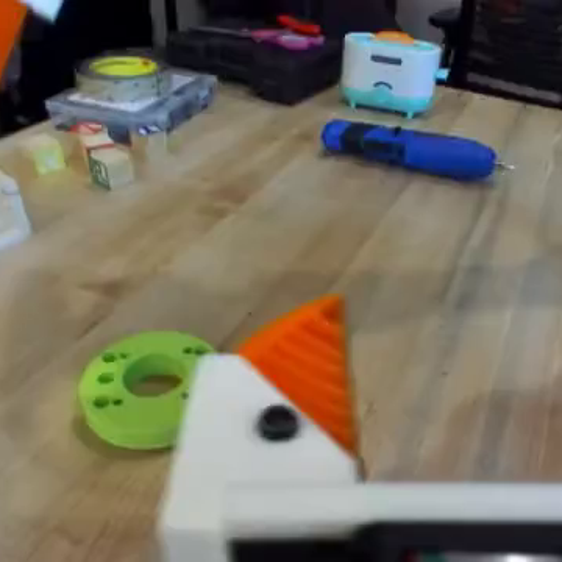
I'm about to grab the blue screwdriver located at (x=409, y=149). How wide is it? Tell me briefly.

Something like 4.4 cm.

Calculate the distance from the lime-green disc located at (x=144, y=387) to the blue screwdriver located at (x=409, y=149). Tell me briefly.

Approximately 41.3 cm.

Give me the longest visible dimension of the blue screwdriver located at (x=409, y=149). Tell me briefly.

I make the blue screwdriver located at (x=409, y=149) about 20.8 cm.

